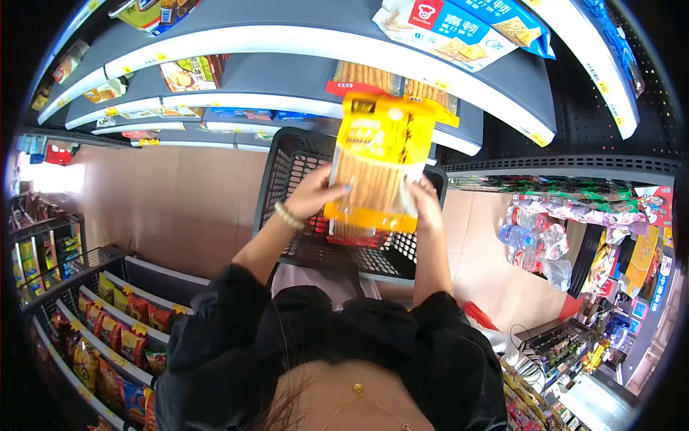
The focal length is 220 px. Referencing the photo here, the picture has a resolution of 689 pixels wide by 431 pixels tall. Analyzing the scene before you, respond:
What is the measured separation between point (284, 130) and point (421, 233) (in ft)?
1.366

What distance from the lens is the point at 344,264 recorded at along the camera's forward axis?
612 millimetres

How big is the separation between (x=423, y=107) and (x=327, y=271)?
0.437 metres

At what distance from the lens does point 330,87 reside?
41.7 cm

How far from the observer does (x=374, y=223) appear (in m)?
0.382

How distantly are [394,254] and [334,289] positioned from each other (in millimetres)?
441

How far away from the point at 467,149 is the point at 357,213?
425 millimetres

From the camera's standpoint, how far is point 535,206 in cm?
62.9

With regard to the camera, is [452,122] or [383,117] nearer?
[383,117]

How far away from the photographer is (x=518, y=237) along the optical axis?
4.492 ft

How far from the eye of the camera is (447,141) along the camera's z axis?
58.7 centimetres

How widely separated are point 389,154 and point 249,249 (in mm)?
280

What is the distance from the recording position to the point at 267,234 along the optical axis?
338 mm

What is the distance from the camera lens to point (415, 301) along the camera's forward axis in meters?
0.413

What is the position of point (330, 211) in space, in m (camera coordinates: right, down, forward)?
(-0.035, -0.013, 0.389)

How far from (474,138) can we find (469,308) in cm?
152.6

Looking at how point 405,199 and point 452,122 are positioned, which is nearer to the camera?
point 405,199

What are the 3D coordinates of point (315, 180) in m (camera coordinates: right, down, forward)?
(-0.059, -0.065, 0.370)

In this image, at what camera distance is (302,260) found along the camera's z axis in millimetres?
582

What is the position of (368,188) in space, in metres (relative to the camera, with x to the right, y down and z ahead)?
(0.031, -0.051, 0.373)

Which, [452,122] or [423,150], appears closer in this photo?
[423,150]
